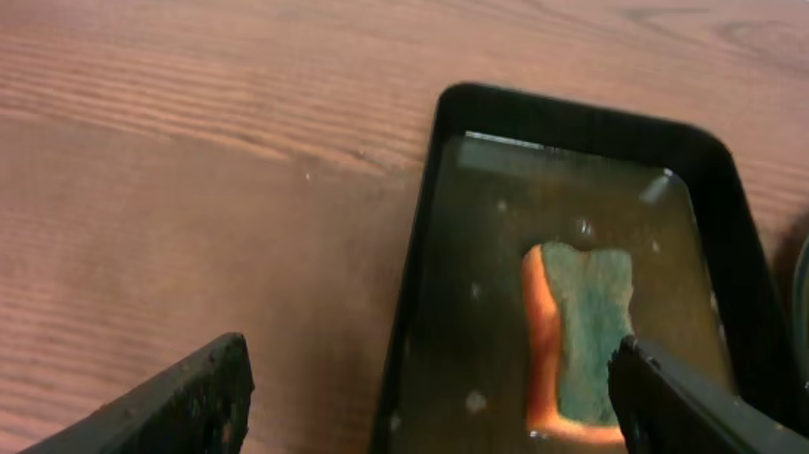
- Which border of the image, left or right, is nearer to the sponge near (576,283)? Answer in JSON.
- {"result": "right"}
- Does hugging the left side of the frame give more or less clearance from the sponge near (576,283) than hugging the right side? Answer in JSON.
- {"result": "more"}
